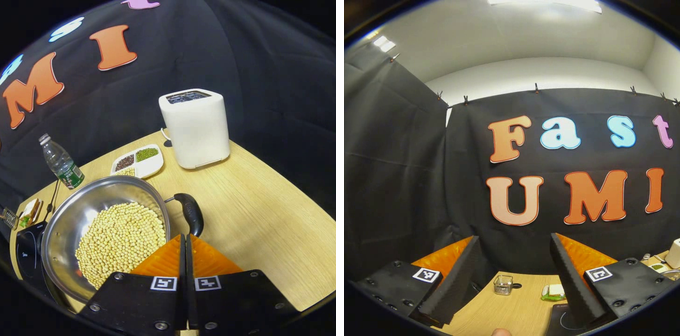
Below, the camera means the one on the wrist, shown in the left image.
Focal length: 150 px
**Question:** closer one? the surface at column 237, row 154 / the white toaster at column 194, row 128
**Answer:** the white toaster at column 194, row 128

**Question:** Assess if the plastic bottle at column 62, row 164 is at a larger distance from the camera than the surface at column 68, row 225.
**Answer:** yes

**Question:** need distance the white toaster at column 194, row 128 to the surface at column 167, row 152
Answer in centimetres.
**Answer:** around 17.2 centimetres

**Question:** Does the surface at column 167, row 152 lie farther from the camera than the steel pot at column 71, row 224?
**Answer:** yes

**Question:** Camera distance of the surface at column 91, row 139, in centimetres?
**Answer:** around 55.1 centimetres

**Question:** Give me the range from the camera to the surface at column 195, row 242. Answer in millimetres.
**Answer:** around 115 millimetres

